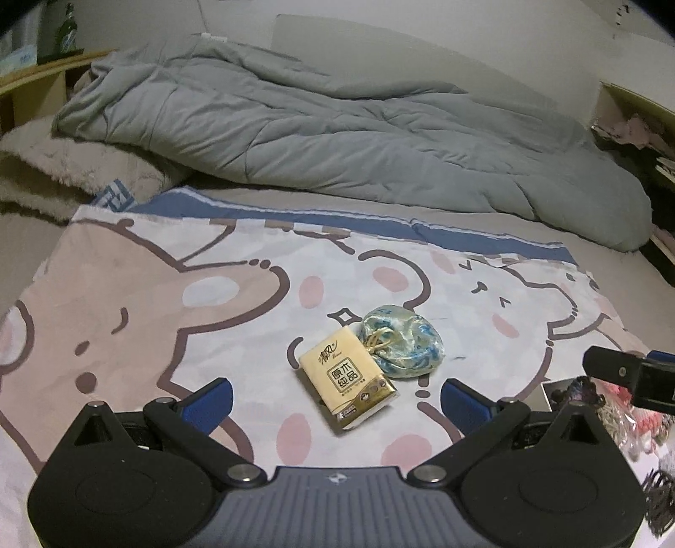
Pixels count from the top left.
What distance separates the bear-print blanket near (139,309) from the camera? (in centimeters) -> Depth: 30.7 cm.
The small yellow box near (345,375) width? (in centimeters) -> I'd say 5.3 cm.
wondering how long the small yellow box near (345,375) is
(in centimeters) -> I'd say 7.7 cm.
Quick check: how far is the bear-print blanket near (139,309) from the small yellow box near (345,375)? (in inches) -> roughly 9.6 in
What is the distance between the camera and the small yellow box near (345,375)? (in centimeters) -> 25.7 cm.
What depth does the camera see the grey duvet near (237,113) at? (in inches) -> About 19.8 in.
